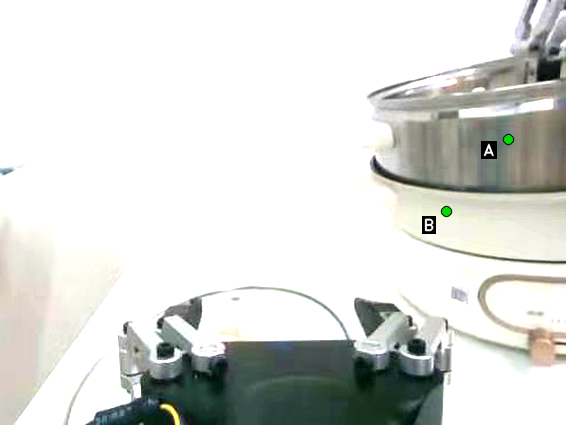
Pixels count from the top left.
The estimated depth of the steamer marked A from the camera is 26 cm.
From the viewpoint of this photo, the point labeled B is 31 cm away.
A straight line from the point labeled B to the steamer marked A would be 7 cm long.
